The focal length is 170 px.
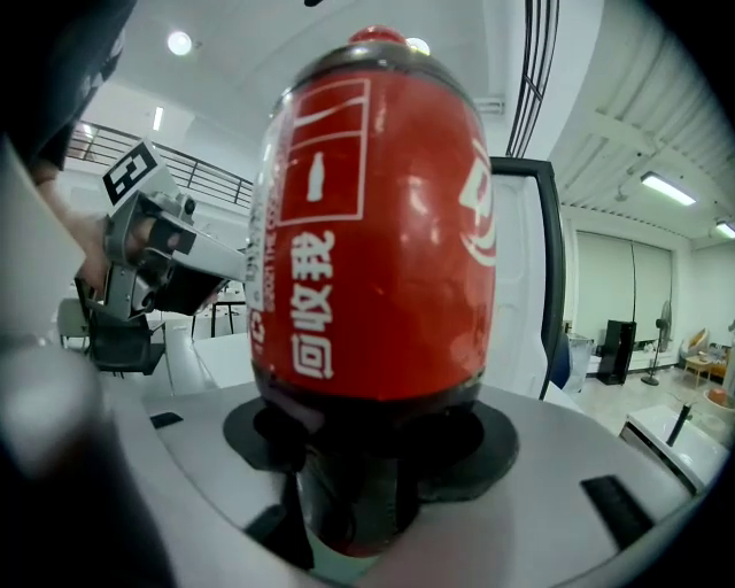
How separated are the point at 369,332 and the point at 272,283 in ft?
0.12

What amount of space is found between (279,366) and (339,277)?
4.1 centimetres

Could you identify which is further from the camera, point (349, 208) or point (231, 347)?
point (231, 347)

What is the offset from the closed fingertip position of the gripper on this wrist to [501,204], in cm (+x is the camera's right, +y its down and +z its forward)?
(20.8, -18.1, 10.4)

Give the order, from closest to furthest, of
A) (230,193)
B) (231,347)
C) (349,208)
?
(349,208), (231,347), (230,193)

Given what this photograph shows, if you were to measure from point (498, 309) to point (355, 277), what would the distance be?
0.25 meters

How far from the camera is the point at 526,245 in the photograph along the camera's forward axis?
19.3 cm

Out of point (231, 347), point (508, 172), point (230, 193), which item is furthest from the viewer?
point (230, 193)

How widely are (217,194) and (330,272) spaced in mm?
5396

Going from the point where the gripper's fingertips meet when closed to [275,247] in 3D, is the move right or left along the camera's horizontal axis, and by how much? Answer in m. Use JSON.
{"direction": "left", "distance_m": 0.025}

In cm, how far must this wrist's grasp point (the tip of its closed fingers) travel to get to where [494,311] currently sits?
21.8

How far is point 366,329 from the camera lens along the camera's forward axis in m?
0.05

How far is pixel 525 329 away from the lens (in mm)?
190

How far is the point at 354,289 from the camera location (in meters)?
0.05

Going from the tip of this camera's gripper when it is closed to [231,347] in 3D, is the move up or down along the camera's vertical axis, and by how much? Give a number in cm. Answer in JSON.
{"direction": "down", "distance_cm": 16.2}

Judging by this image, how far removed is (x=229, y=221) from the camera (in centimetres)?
340.6

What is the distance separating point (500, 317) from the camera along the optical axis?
21.3 centimetres

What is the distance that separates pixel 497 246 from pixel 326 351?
272 millimetres

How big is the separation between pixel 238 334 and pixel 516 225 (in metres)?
0.98

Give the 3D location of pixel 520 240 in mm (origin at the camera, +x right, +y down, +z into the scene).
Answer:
(219, -70, 199)

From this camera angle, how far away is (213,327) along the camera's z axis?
4.994 ft

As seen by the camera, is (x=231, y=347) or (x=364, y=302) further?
(x=231, y=347)

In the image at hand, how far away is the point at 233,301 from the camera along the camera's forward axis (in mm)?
1747

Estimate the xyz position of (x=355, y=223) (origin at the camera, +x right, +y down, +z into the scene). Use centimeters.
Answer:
(-0.4, -1.9, 4.7)

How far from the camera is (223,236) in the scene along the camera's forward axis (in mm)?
4049

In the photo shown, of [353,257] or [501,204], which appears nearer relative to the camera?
[353,257]

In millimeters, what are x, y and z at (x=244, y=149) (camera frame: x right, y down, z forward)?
(-3424, -3827, 3360)
